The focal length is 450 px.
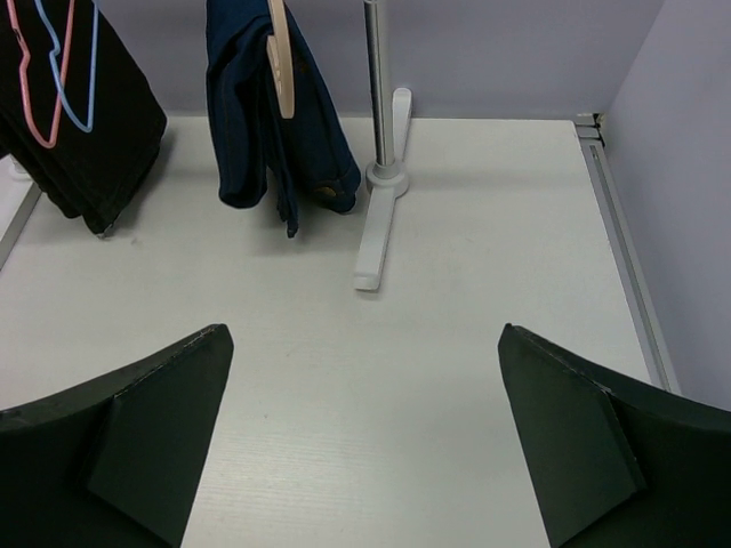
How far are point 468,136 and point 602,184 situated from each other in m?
0.203

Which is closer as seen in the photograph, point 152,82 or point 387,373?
point 387,373

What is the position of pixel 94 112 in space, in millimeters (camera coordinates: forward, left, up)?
(539, 323, 194)

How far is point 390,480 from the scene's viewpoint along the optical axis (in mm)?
424

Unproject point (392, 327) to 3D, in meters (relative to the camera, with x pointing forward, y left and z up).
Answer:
(0.512, -0.035, -0.062)

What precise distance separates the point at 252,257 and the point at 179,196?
6.37 inches

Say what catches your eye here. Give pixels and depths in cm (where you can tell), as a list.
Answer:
- trousers (86, 137): 52.9 cm
- hanger (49, 144)

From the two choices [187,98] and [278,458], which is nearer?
[278,458]

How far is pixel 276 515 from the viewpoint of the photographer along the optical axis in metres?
0.411

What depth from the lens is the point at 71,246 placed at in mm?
595

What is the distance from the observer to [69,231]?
0.611 metres

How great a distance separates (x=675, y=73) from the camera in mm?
541

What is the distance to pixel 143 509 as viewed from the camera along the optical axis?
9.3cm

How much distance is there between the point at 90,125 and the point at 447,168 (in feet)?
1.519

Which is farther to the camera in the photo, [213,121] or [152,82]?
[152,82]

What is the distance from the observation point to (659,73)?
57.3 centimetres

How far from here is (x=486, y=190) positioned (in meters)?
0.623

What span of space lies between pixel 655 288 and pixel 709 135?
7.29 inches
